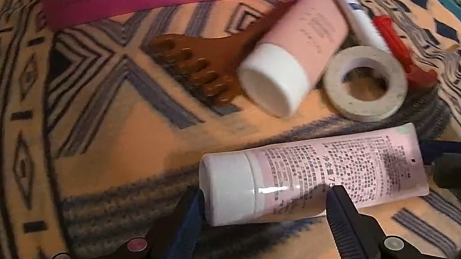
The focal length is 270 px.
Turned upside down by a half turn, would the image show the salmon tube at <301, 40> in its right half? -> no
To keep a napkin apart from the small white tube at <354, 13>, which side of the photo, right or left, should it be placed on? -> left
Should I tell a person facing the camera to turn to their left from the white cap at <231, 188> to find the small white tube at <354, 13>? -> yes
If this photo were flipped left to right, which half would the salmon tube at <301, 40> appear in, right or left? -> left
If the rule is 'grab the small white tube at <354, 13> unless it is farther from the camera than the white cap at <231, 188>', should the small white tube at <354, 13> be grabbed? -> no
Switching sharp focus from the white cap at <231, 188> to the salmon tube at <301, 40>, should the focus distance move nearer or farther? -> farther
